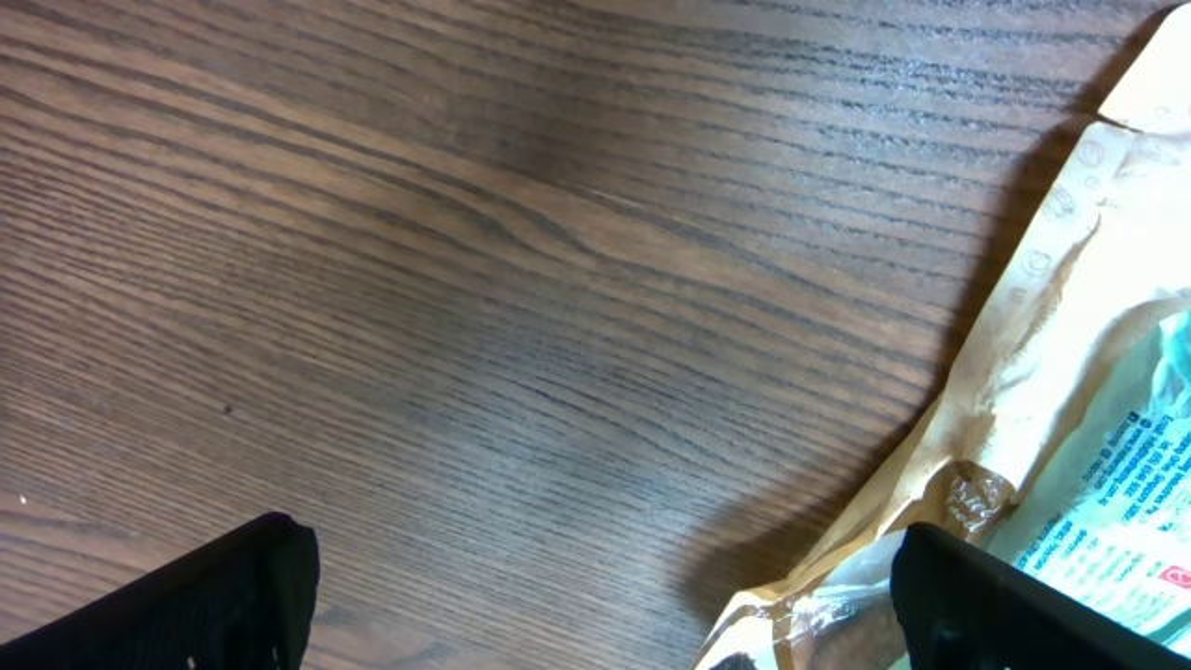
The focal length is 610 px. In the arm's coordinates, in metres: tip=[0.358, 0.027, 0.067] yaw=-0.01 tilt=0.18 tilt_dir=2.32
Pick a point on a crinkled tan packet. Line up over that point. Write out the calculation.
Crinkled tan packet: at (1093, 281)
Going straight down, the gripper lands at: (629, 374)
Gap right in the picture ≈ 0.107 m
Gap up in the picture ≈ 0.031 m
Picture right, in the arm's axes = (cos(yaw), sin(yaw)) = (cos(-0.01), sin(-0.01)) = (1.000, -0.010)
Picture up, in the arm's axes = (-sin(yaw), cos(yaw)) = (0.010, 1.000)
Move = gap right × picture right + gap up × picture up = 0.107 × (1.000, -0.010) + 0.031 × (0.010, 1.000) = (0.107, 0.030) m
New position = tip + move = (0.358, 0.027) + (0.107, 0.030) = (0.465, 0.057) m
Length of the move = √(0.107² + 0.030²) = 0.111 m
Lined up to begin with (within 0.02 m)? 0.111 ≥ 0.02, so no
